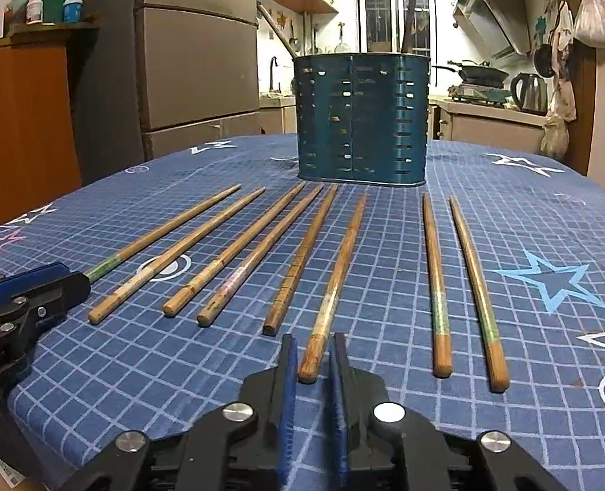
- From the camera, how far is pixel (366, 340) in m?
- Looks like 0.141 meters.
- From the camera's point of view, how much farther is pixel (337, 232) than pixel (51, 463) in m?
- Something like 0.171 meters.
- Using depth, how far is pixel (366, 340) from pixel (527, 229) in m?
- Straight line: 0.194 meters.
